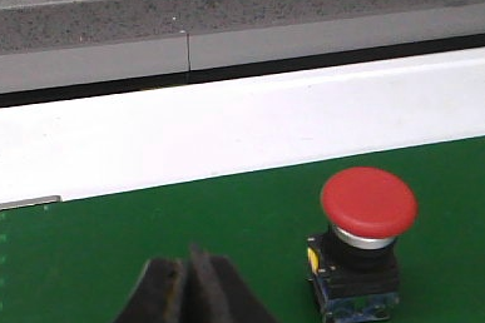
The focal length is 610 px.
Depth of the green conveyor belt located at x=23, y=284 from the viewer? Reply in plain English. From the viewpoint of this photo, the green conveyor belt located at x=23, y=284 is 325 millimetres away.
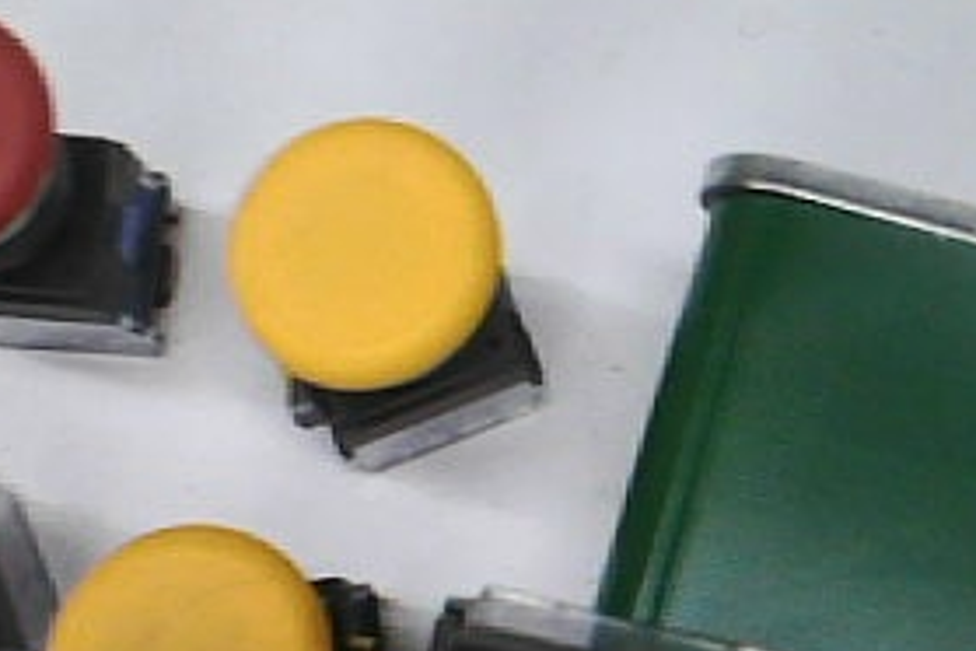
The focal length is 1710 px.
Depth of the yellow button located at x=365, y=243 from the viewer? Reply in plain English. From the viewpoint of this photo, the yellow button located at x=365, y=243 is 236 millimetres away.
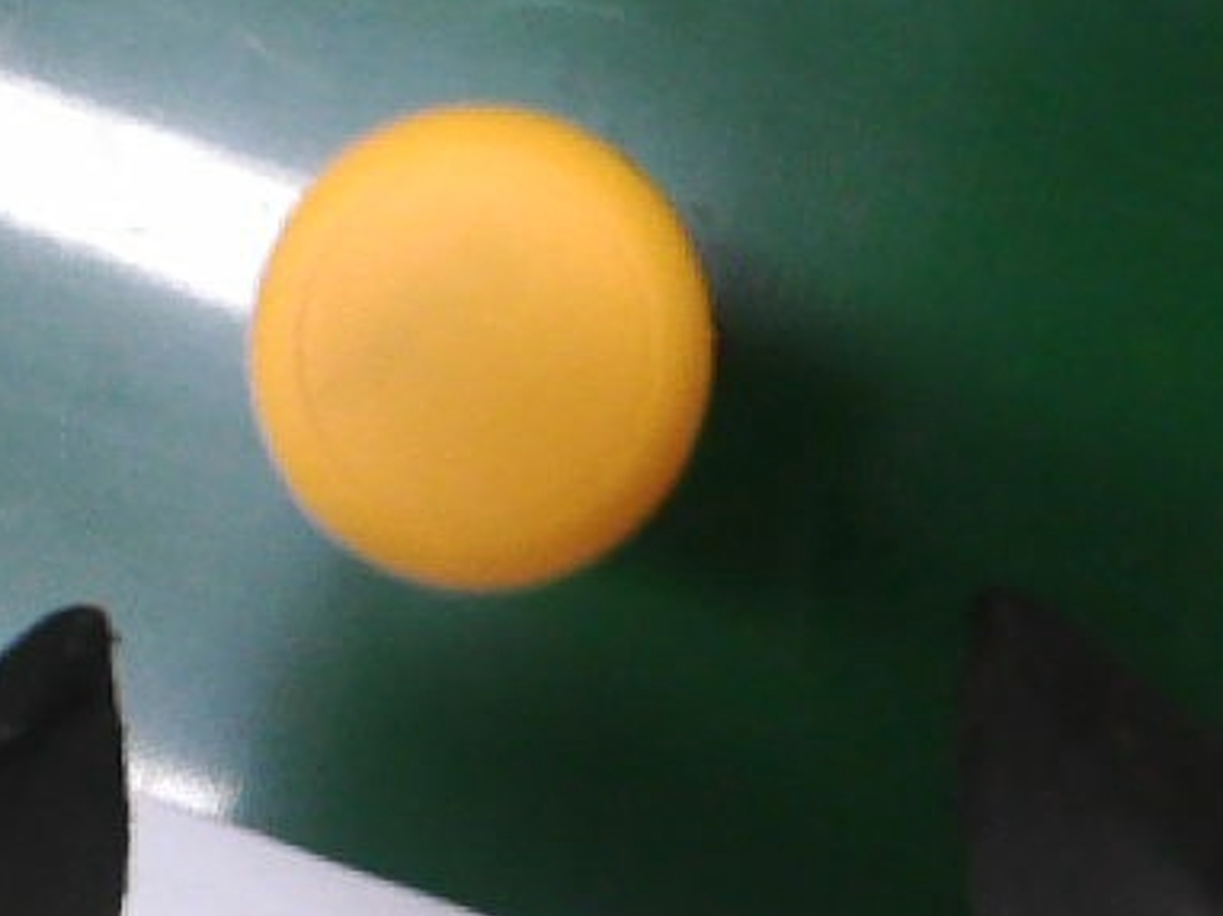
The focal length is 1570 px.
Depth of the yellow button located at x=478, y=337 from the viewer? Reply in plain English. From the viewpoint of this photo, the yellow button located at x=478, y=337 is 127 millimetres away.
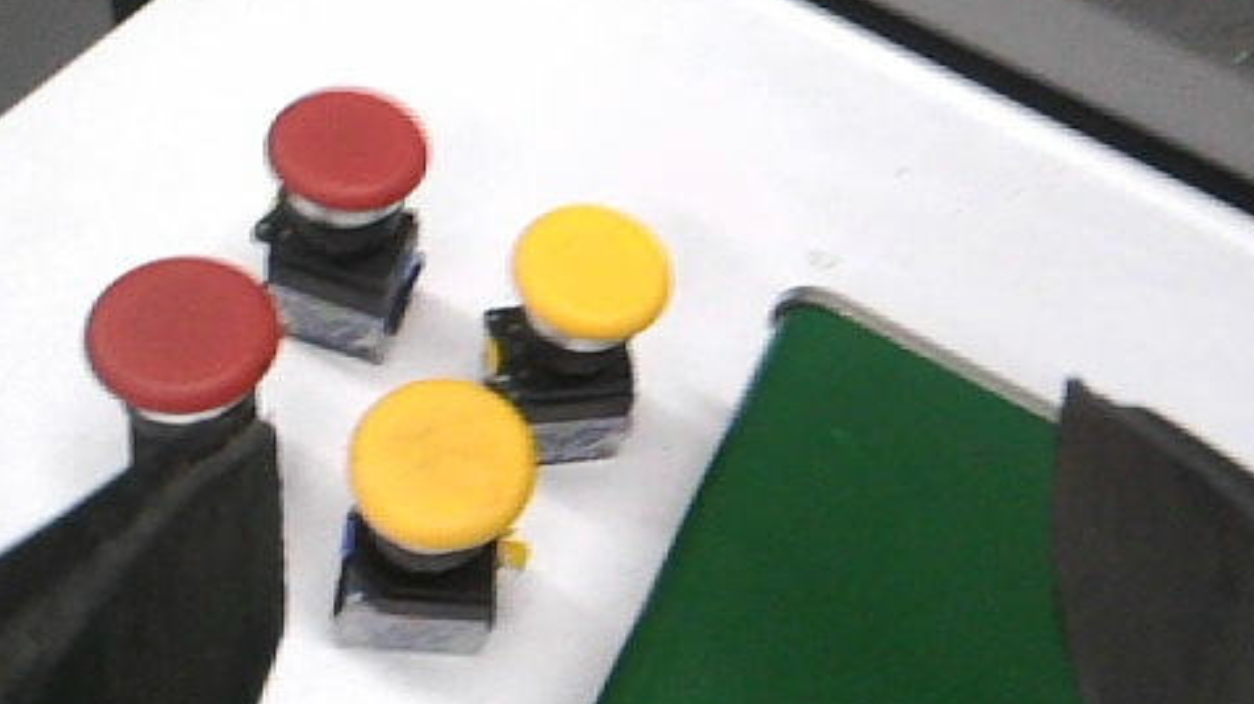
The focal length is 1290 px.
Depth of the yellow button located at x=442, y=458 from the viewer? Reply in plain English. From the viewpoint of this photo, the yellow button located at x=442, y=458 is 260 millimetres away.
